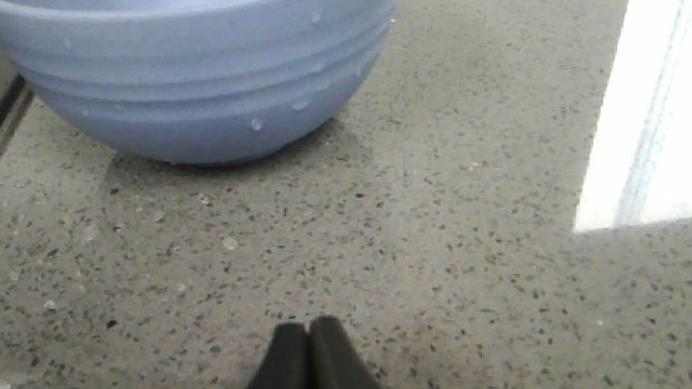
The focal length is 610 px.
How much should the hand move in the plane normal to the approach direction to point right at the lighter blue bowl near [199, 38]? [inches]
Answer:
Move 1.1in to the left and 2.1in up.
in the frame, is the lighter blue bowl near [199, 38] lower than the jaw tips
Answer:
No.
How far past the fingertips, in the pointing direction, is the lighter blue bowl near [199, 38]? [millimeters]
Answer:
Roughly 66mm ahead of the tips.
